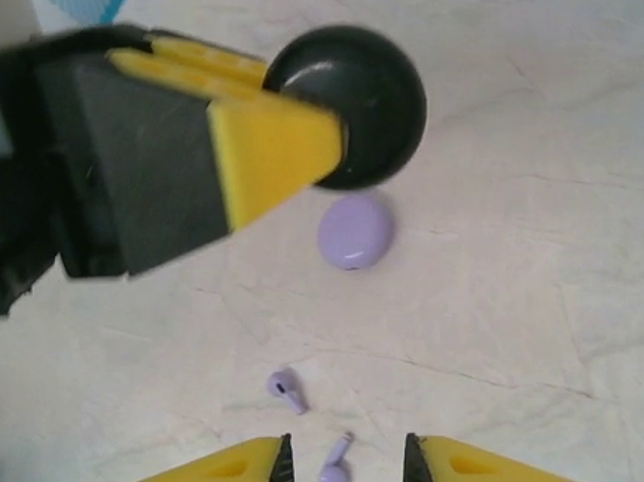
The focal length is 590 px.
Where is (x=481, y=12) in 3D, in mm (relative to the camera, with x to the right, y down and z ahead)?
(110, -157, 399)

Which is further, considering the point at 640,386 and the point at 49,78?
the point at 640,386

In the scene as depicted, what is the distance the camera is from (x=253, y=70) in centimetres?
18.6

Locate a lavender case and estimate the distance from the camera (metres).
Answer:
(356,229), 0.366 metres

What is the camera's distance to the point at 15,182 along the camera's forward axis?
0.151 m

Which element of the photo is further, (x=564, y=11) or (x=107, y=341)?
(x=107, y=341)

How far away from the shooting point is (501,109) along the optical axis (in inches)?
14.28

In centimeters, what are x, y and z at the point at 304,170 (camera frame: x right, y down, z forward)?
(-0.5, -1.9, 16.0)

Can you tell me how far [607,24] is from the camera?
0.344m

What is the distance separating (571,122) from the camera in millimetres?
335

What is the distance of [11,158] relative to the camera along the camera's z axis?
0.150 metres

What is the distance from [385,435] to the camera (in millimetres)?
330

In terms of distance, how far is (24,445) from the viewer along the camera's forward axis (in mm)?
503

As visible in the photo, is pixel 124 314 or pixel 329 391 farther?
pixel 124 314

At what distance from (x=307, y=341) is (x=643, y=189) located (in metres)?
0.216

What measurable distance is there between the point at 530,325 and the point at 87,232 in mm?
230

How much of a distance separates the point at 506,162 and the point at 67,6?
60.1 centimetres

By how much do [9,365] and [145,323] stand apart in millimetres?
183
